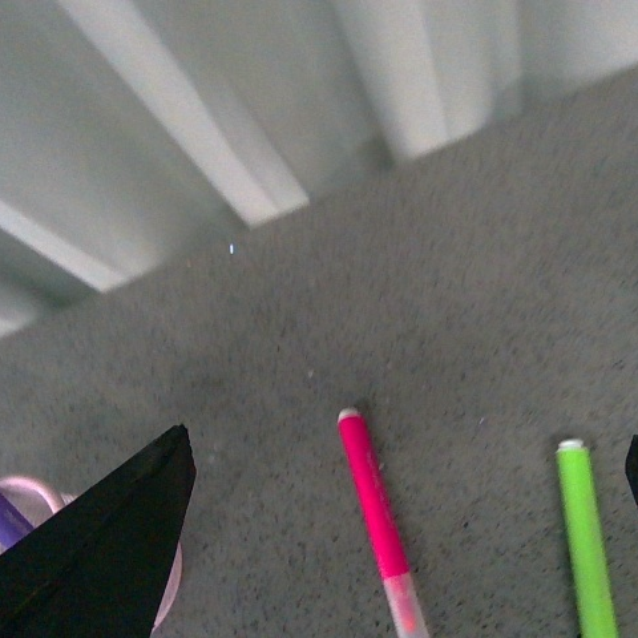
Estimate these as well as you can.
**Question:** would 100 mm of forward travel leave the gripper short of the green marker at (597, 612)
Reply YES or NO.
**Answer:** NO.

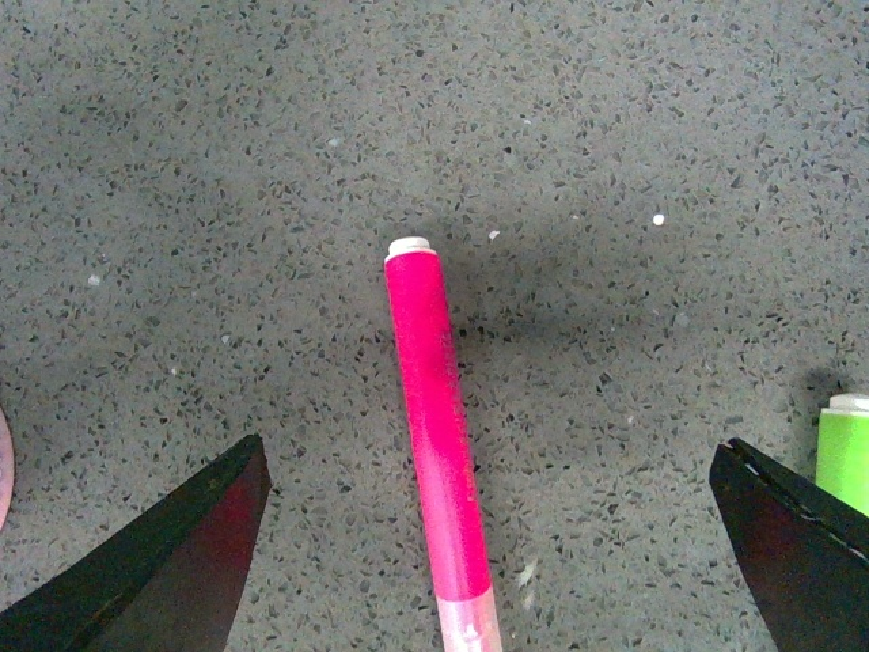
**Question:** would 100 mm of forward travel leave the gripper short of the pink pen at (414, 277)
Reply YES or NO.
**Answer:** NO.

